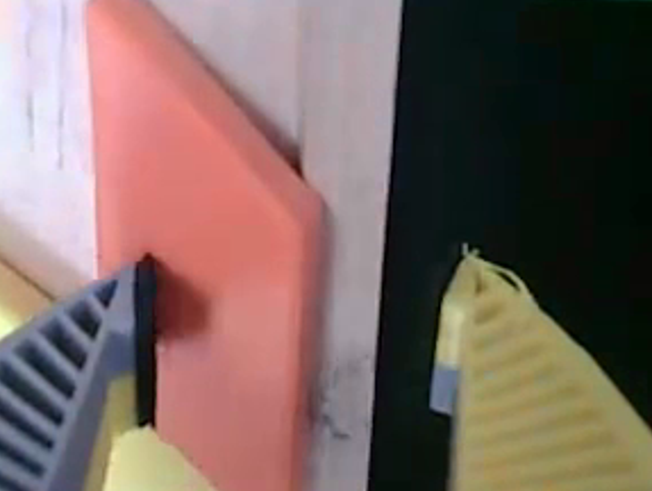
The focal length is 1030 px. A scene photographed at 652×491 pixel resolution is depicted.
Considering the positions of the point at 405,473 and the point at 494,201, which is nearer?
the point at 494,201

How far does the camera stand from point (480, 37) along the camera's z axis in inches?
4.56

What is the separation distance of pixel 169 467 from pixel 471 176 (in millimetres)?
56

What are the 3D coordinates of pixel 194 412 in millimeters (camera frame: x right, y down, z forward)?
(-17, 21, 134)

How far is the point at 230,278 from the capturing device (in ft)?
0.401

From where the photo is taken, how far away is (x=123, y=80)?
11.1 cm

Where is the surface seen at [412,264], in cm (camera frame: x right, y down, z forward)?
(1.0, 0.2, 13.0)

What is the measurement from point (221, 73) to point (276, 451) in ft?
0.163

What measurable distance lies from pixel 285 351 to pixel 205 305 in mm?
11

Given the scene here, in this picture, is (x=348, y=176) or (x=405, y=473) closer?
(x=348, y=176)

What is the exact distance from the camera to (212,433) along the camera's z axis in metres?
0.136

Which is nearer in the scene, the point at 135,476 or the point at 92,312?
the point at 92,312

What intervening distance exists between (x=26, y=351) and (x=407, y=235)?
4.8 centimetres

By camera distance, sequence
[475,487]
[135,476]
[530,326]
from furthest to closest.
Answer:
[135,476] > [530,326] > [475,487]

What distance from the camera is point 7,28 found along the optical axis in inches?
4.33

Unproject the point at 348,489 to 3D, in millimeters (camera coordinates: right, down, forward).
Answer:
(3, 32, 143)

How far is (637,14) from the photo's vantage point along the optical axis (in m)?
0.116

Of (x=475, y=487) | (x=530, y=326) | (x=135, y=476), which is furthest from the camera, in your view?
(x=135, y=476)

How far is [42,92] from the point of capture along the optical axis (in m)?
0.114

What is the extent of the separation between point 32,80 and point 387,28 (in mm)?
40

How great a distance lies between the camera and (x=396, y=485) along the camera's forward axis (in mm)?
148

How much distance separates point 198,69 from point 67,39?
0.015m

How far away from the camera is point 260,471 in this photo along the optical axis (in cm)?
13.7
